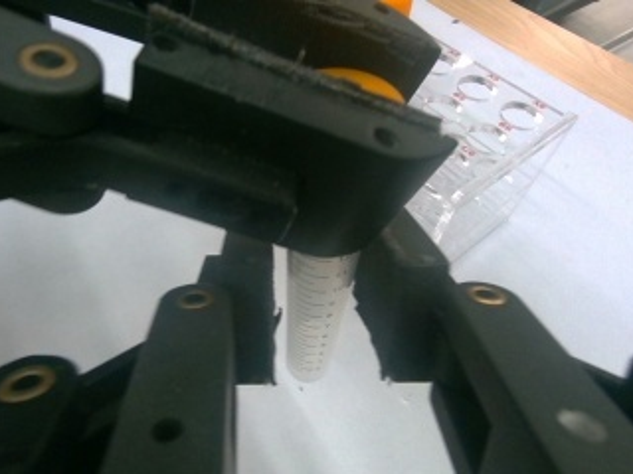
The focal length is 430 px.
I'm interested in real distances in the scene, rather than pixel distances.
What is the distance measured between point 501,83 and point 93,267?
21.9 centimetres

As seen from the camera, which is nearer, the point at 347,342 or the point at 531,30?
the point at 347,342

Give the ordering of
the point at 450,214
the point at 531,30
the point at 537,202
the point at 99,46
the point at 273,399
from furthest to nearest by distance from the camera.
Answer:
the point at 531,30 → the point at 99,46 → the point at 537,202 → the point at 273,399 → the point at 450,214

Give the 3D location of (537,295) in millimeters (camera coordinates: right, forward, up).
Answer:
(110, 224, -29)

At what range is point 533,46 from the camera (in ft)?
1.269

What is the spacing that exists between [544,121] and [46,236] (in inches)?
9.89

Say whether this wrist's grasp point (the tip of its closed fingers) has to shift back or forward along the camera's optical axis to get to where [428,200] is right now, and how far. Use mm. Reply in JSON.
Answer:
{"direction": "forward", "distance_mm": 59}

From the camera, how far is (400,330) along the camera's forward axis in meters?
0.083

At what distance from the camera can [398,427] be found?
18.4 cm

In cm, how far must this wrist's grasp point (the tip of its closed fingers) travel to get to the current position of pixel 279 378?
9.8

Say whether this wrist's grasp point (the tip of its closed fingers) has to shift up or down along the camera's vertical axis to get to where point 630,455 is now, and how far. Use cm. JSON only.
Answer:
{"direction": "down", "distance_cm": 1.6}

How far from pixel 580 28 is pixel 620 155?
5.802ft

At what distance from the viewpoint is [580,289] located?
8.96 inches

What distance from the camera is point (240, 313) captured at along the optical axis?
0.076 meters

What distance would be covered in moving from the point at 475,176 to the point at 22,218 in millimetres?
234

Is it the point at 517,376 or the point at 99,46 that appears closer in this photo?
the point at 517,376

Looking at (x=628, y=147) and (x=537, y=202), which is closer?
(x=537, y=202)

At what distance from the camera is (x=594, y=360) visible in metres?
0.206

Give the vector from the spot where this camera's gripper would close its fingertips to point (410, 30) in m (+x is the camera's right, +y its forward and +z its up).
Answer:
(0.013, -0.052, 0.035)

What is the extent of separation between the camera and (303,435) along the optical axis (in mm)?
179

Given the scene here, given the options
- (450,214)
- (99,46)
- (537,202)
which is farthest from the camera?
(99,46)

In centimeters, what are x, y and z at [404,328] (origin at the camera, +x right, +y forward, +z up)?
(1.6, 8.3, -1.7)

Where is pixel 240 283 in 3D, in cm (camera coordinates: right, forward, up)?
(-1.4, 7.7, -0.8)

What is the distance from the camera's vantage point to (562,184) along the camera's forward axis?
268 mm

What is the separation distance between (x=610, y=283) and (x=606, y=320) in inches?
0.91

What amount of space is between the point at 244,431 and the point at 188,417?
143mm

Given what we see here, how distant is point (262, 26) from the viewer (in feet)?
0.237
